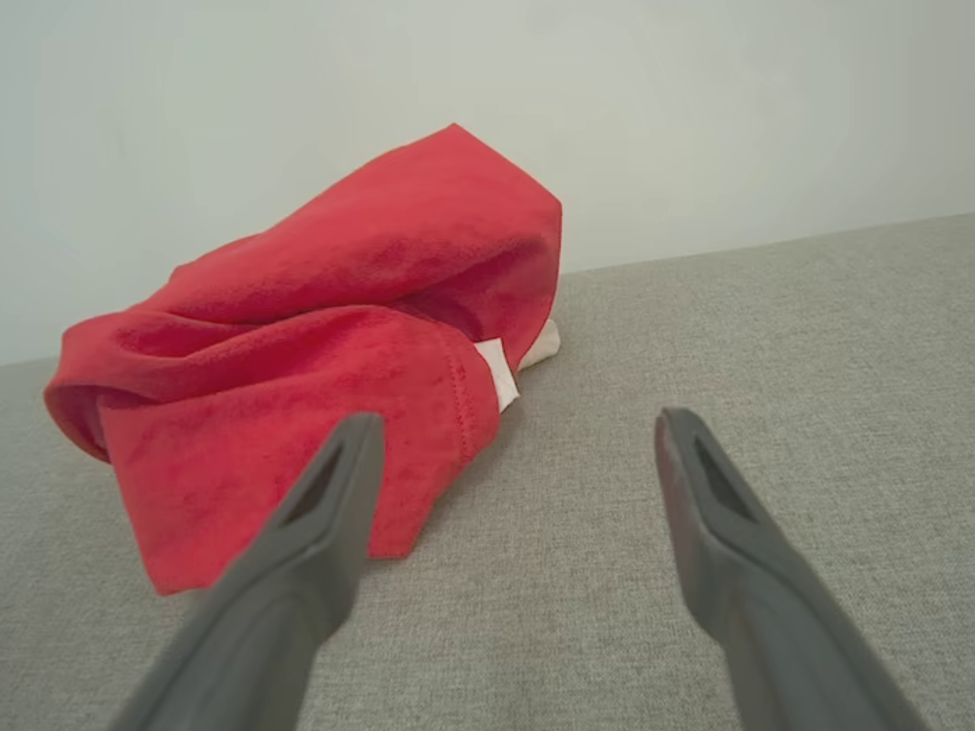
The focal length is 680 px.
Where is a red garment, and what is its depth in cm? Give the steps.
Position in the image: (322, 321)
Edges: (125, 503), (558, 264)
Size in pixels = sqrt((558 - 125)**2 + (503 - 264)**2) = 495 px
True size ~ 18.5 cm
Distance from the camera = focal length * true size / size in pixels = 680 * 18.5 / 495 = 25.4 cm
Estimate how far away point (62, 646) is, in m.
0.236
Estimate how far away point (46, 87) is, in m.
0.566
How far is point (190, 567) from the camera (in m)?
0.217
